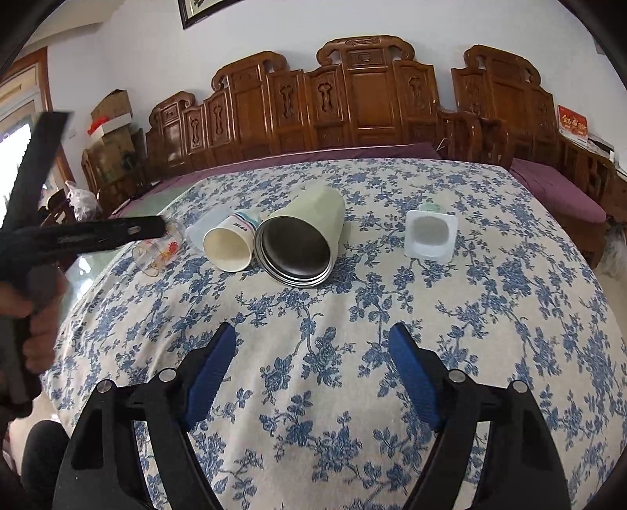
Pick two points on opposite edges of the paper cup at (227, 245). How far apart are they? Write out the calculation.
Real size ≈ 8.4 cm
Edges: (223, 270), (234, 212)
Size in the image = sqrt((234 - 223)^2 + (270 - 212)^2) = 59 px
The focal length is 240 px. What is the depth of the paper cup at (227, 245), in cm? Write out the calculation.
Distance from the camera = focal length * real size / size in the image = 240 * 8.4 / 59 = 34.2 cm
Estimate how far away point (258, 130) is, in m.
1.263
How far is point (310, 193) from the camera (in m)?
0.298
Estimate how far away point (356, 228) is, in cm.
35.9
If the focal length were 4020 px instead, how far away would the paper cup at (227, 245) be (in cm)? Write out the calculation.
Distance from the camera = focal length * real size / size in the image = 4020 * 8.4 / 59 = 572.3 cm
